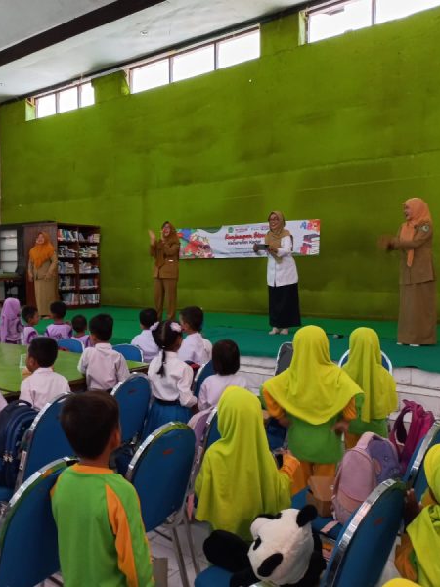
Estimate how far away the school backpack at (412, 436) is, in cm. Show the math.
Opposite edges: (430, 411), (399, 462)
Actual span ≈ 26.2 cm
Span in pixels = √((430 − 399)² + (462 − 411)²) = 60 px
Focal length ≈ 520 px
Distance = focal length × actual span ÷ span in pixels = 520 × 26.2 ÷ 60 = 227.1 cm
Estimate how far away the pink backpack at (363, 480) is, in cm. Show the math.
Opposite edges: (332, 505), (397, 449)
Actual span ≈ 29.3 cm
Span in pixels = √((397 − 332)² + (505 − 449)²) = 86 px
Distance = focal length × actual span ÷ span in pixels = 520 × 29.3 ÷ 86 = 177.2 cm
